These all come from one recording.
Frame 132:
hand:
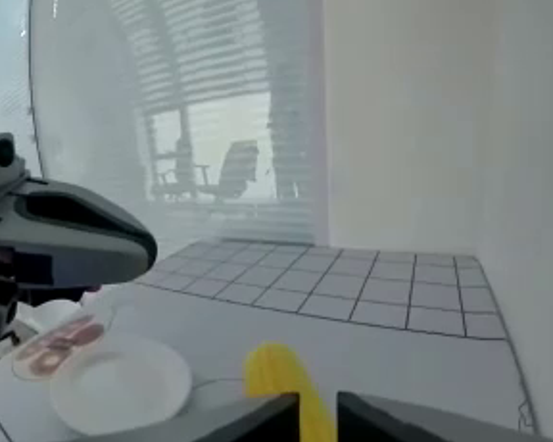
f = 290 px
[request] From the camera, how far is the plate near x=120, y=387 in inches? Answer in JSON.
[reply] {"estimate_in": 9.6}
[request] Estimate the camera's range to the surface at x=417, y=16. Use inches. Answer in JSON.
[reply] {"estimate_in": 15.0}
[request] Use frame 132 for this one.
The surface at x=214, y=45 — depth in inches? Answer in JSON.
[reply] {"estimate_in": 22.0}
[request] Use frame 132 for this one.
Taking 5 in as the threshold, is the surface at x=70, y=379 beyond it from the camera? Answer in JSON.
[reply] {"estimate": true}
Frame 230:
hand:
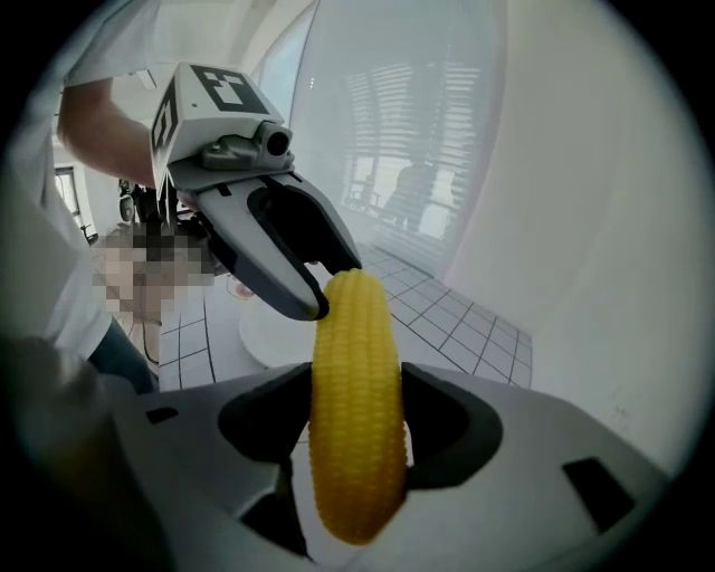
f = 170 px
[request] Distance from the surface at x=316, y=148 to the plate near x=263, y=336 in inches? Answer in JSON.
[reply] {"estimate_in": 33.4}
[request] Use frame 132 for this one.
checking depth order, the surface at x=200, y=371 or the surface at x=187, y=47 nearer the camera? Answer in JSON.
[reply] {"estimate": "surface at x=200, y=371"}
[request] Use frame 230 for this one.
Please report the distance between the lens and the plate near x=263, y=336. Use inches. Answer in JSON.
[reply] {"estimate_in": 8.7}
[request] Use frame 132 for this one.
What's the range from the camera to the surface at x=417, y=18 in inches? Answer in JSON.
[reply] {"estimate_in": 15.0}
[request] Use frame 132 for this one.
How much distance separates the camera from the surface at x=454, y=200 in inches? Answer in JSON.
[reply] {"estimate_in": 16.9}
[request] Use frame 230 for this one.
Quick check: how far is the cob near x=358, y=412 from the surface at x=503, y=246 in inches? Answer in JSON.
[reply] {"estimate_in": 17.0}
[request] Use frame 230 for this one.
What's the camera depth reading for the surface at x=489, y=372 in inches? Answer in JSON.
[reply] {"estimate_in": 8.5}
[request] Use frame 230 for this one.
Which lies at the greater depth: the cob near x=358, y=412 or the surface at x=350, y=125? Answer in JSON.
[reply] {"estimate": "surface at x=350, y=125"}
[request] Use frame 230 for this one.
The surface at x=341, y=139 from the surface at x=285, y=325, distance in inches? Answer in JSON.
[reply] {"estimate_in": 28.0}
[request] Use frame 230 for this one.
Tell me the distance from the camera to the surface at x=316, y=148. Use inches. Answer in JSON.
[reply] {"estimate_in": 26.3}
